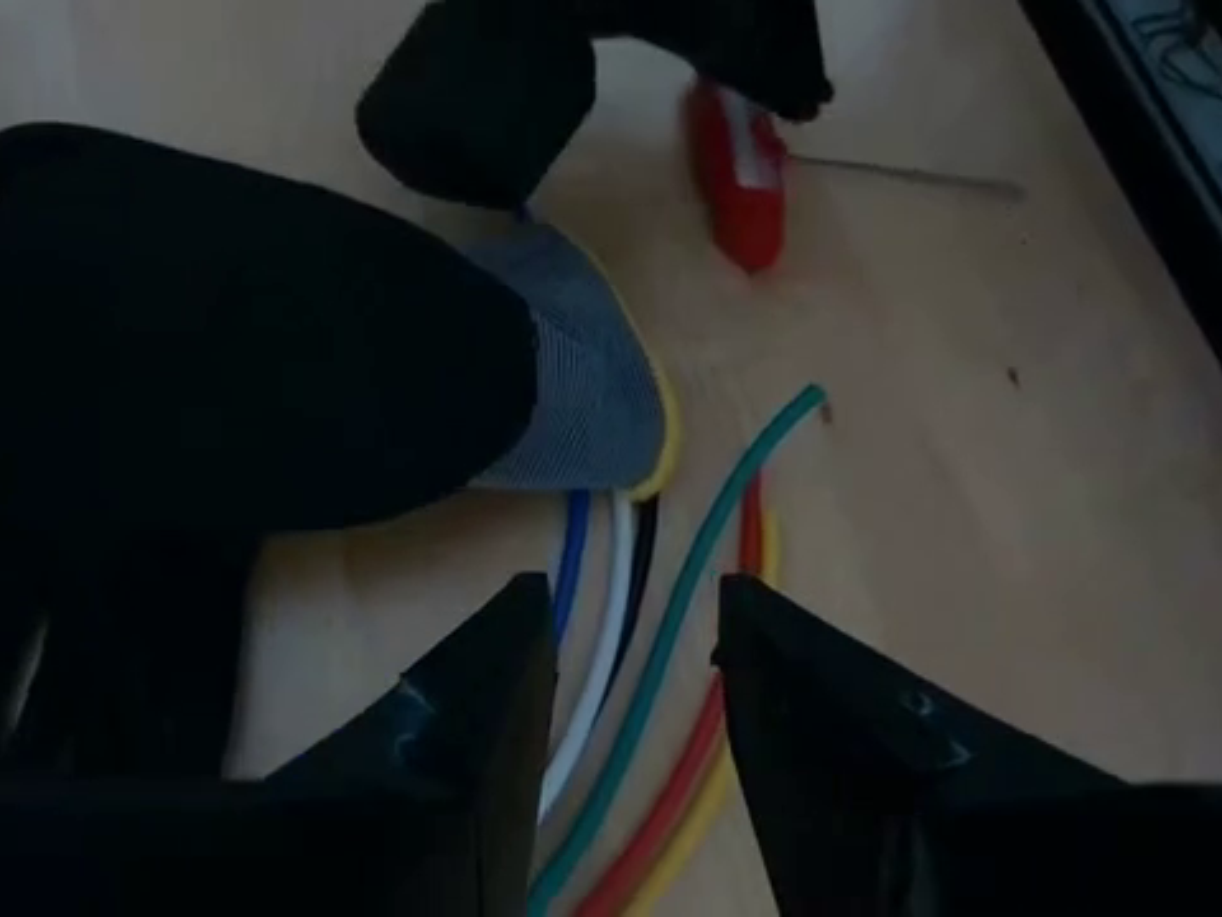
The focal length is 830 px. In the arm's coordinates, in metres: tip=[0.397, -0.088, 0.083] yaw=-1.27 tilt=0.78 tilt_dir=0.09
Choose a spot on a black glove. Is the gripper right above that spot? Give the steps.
Black glove: pixel (115, 332)
Spot straight below the gripper: (523, 694)
Offset right in the picture ≈ -0.087 m
Offset up in the picture ≈ 0.058 m
Picture right, in the arm's axes = (cos(yaw), sin(yaw)) = (cos(-1.27), sin(-1.27)) = (0.296, -0.955)
Picture up, in the arm's axes = (-sin(yaw), cos(yaw)) = (0.955, 0.296)
Move = offset right × picture right + offset up × picture up = -0.087 × (0.296, -0.955) + 0.058 × (0.955, 0.296) = (0.030, 0.100) m
New position = tip + move = (0.397, -0.088) + (0.030, 0.100) = (0.427, 0.012) m
Distance to move = √(0.030² + 0.100²) = 0.104 m
Lined up (within 0.02 m)? 0.104 ≥ 0.02, so no
